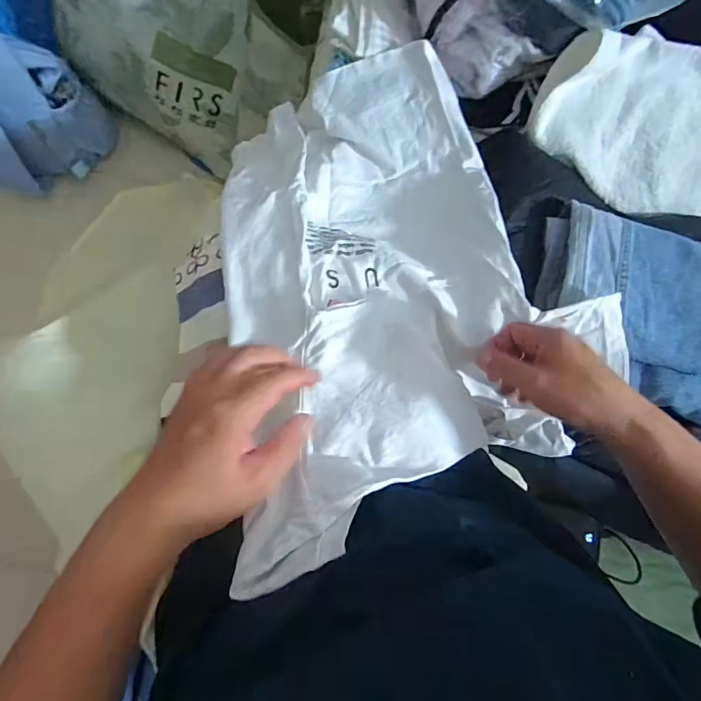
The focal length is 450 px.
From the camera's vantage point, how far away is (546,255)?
0.493m

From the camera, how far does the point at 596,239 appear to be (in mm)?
468

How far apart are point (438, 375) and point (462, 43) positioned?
1.267ft

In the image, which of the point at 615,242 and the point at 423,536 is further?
the point at 615,242

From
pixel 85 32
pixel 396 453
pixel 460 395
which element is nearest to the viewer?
pixel 396 453

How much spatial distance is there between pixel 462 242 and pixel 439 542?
31.6 centimetres

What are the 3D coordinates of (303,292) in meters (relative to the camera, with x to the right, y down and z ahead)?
(-0.043, -0.054, 0.421)

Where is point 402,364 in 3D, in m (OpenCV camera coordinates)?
(0.048, 0.013, 0.406)

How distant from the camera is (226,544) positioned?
32.6cm

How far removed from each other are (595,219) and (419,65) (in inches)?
10.30

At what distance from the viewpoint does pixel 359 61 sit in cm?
52.1

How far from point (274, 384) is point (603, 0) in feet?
1.527

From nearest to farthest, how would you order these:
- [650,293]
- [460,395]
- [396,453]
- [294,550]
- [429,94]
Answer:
[294,550] < [396,453] < [460,395] < [650,293] < [429,94]

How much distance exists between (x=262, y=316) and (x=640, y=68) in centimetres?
51.3

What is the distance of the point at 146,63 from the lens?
77.3cm

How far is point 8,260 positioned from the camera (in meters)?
0.974

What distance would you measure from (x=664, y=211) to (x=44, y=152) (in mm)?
1019

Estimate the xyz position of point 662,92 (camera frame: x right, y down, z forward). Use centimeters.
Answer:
(35.9, -29.6, 50.9)

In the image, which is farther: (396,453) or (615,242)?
(615,242)

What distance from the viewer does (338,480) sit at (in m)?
0.320

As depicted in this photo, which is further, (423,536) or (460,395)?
(460,395)

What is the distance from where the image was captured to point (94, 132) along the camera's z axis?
0.918 metres

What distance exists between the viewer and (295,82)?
701mm
